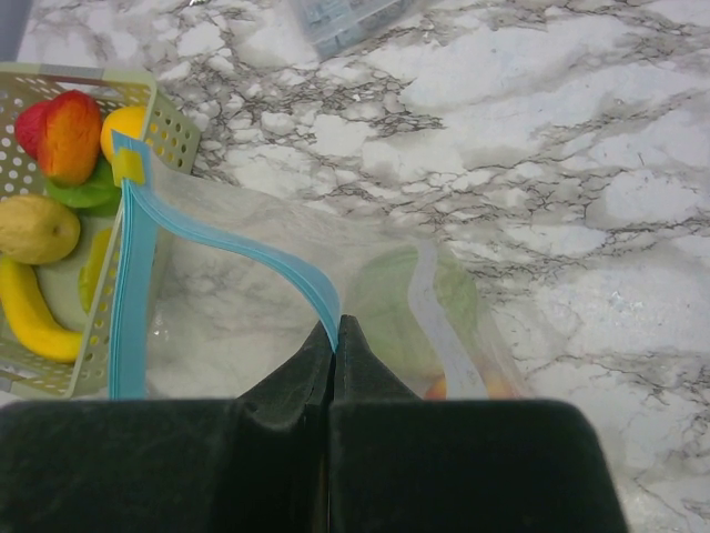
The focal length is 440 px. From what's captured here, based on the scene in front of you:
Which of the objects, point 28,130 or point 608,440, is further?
point 28,130

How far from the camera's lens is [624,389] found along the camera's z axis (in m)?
0.33

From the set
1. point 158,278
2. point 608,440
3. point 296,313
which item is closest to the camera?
point 608,440

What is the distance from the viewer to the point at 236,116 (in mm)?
448

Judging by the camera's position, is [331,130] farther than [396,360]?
Yes

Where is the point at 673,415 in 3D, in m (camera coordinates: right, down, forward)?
(0.231, 0.108, 0.315)

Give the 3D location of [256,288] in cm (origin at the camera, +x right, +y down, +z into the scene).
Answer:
(-9.6, 1.8, 41.4)

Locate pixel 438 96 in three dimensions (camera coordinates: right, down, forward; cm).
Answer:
(7.4, -15.8, 39.6)

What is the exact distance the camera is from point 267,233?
1.341ft

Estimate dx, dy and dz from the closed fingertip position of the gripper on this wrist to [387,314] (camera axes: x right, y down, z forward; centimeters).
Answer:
(3.0, 1.8, 20.9)

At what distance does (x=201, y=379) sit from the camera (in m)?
0.42

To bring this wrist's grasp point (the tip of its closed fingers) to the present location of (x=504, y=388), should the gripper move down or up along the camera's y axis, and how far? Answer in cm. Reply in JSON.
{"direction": "down", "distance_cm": 7.4}

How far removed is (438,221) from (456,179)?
4.0cm

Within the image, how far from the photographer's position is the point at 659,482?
1.021ft

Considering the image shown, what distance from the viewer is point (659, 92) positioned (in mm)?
349

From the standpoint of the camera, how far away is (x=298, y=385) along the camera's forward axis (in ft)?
0.29

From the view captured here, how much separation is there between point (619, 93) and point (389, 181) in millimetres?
203

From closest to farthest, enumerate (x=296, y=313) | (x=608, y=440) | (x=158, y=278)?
1. (x=608, y=440)
2. (x=296, y=313)
3. (x=158, y=278)

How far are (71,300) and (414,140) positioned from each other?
393mm

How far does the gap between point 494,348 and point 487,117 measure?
0.20 meters

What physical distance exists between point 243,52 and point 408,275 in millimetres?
300

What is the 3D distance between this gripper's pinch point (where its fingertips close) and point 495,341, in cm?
23.7

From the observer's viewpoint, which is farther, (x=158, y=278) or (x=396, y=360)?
(x=158, y=278)

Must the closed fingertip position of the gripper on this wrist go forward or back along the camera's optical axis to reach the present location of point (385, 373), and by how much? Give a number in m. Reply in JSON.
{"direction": "back", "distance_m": 0.054}

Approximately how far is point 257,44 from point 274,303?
0.27 m

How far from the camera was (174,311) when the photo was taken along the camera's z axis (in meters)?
0.43

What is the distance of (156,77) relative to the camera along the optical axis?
0.48 metres
